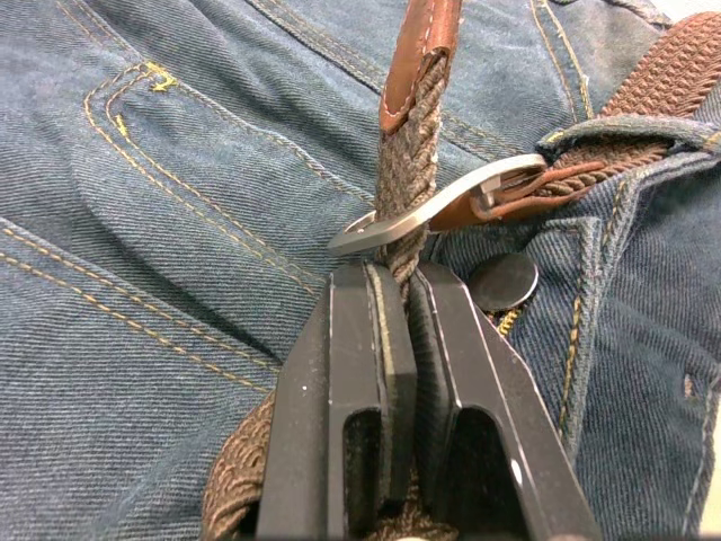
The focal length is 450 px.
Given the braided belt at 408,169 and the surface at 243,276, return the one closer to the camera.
The braided belt at 408,169
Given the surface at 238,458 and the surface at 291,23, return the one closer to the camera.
The surface at 238,458
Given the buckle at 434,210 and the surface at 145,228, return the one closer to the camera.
The buckle at 434,210
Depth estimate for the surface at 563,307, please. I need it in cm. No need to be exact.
9cm
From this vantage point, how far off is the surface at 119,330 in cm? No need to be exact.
10cm
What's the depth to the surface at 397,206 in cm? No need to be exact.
8cm
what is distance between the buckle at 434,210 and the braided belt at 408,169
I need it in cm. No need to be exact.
1cm
